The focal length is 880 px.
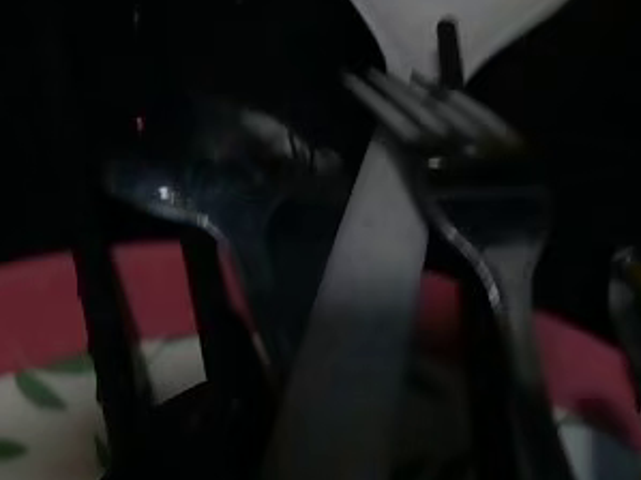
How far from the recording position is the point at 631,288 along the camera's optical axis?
177mm

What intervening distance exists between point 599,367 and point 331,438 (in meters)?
0.068

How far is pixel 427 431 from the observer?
12.4cm

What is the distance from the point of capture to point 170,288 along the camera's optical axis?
15.1 cm

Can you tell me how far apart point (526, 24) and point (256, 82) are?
0.067 m

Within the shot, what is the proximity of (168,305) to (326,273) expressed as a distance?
0.035m

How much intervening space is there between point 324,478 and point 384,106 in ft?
0.249

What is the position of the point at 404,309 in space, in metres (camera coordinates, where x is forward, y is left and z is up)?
(0.124, -0.012, -0.010)

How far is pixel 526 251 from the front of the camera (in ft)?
0.426

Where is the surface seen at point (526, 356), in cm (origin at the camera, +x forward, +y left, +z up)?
(12.5, -3.0, -1.7)

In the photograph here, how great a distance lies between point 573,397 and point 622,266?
4.9 cm

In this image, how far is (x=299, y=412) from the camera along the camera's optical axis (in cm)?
10.7

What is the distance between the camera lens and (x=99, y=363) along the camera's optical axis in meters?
0.142

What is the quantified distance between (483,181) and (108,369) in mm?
67

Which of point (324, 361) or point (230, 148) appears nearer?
point (324, 361)

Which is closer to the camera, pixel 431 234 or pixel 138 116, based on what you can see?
pixel 431 234

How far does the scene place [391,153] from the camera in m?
0.145

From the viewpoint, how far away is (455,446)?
0.405 feet

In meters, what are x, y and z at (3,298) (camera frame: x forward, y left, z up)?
(0.145, 0.052, -0.010)

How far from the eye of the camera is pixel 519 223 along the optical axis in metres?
0.132

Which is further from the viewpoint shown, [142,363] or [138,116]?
[138,116]
